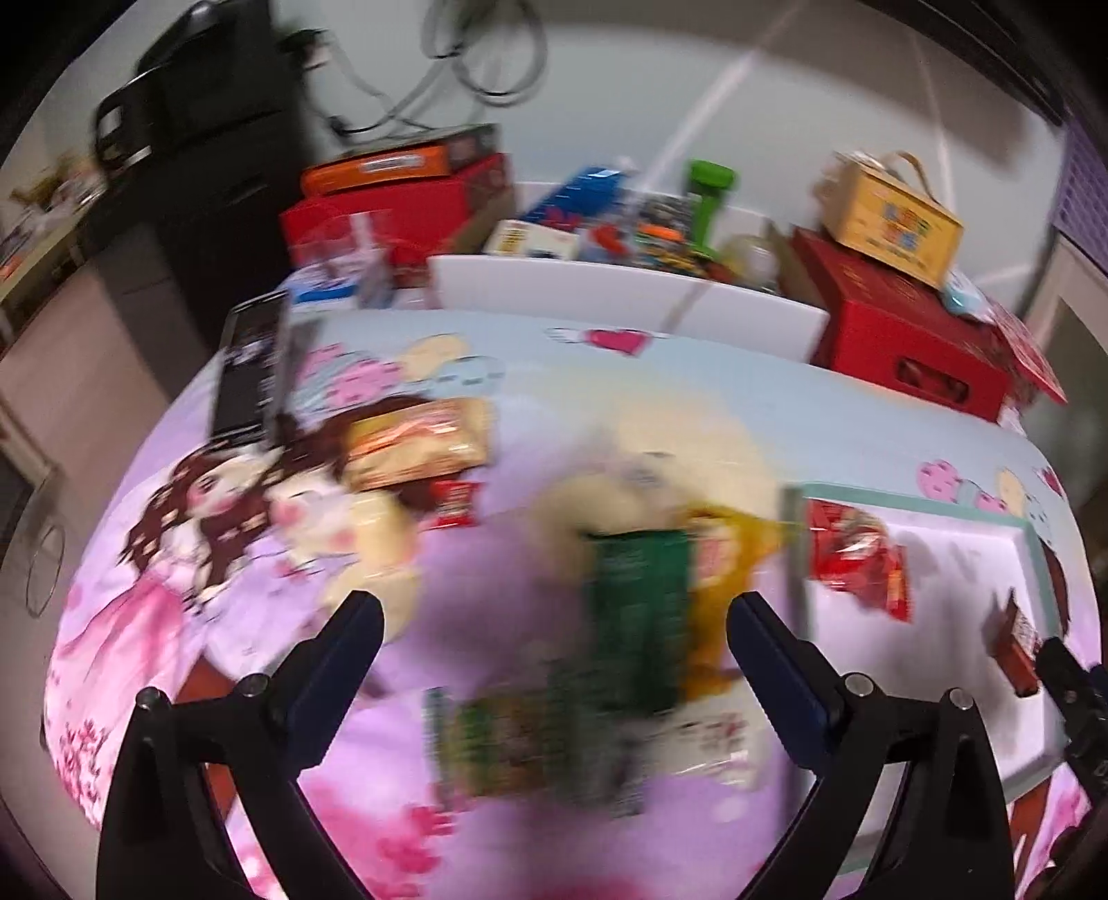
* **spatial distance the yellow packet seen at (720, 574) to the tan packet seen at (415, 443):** 18.5 cm
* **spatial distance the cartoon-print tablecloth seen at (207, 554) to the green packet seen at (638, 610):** 28.6 cm
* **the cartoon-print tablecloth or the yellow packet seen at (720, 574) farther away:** the cartoon-print tablecloth
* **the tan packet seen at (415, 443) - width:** 4.6 cm
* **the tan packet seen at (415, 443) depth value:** 24.7 cm
